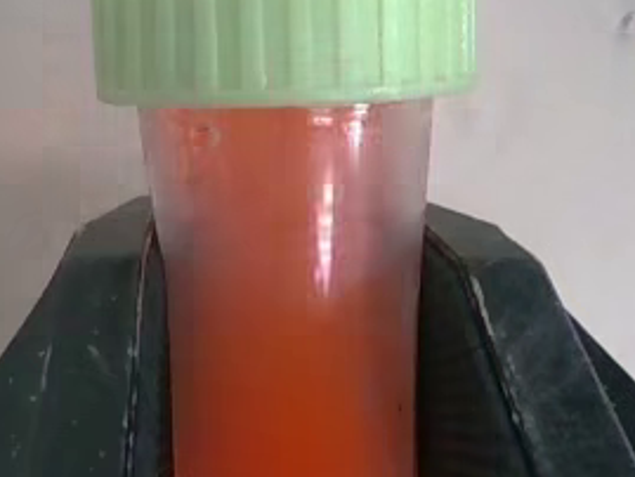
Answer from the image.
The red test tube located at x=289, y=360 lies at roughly 78 millimetres from the camera.
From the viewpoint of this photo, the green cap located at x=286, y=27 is 72 millimetres away.
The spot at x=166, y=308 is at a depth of 81 millimetres.
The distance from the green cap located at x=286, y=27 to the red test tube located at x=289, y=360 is 27 millimetres.
